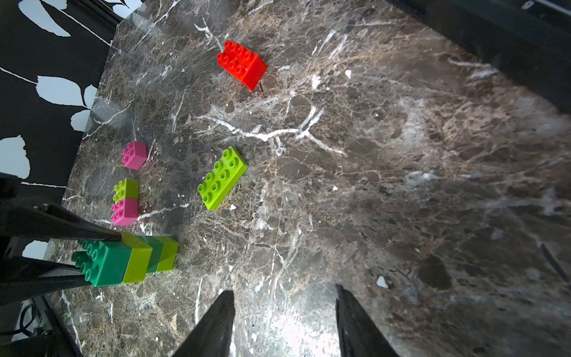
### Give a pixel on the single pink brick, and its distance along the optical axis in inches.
x=134, y=155, 12.8 inches

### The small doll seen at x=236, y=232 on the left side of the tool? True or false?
The camera can't see the small doll from here.

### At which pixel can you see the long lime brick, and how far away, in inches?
x=222, y=177, 8.6 inches

